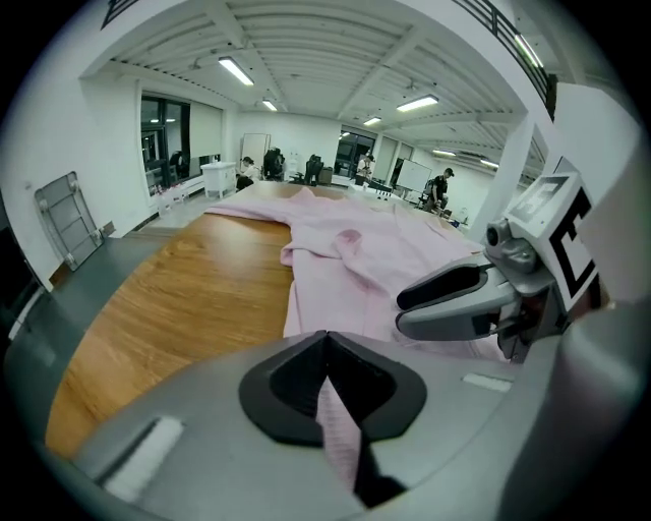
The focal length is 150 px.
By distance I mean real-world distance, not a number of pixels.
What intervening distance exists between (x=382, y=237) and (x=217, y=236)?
0.34 meters

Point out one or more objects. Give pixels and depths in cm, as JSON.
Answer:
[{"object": "pink cloth", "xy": [357, 243], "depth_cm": 28.2}]

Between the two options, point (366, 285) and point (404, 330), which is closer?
point (404, 330)

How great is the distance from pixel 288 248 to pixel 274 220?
0.13 meters

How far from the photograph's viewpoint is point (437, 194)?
3.04 m

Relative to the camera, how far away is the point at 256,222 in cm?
31.0

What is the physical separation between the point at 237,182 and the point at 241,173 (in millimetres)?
272

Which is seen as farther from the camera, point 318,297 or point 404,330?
point 318,297

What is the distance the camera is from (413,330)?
11.5cm

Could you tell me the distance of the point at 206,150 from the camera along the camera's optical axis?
3.45 meters

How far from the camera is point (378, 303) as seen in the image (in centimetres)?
17.8

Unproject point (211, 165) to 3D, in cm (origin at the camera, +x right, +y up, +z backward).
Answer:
(-267.6, 220.2, -284.8)

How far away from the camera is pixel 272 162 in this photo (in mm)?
4720

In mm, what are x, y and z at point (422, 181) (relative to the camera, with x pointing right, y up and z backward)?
(3357, 2577, -4364)

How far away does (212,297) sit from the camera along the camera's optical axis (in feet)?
0.50

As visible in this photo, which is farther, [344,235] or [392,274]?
[344,235]

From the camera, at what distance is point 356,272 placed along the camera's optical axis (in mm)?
214

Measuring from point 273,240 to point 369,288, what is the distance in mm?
179
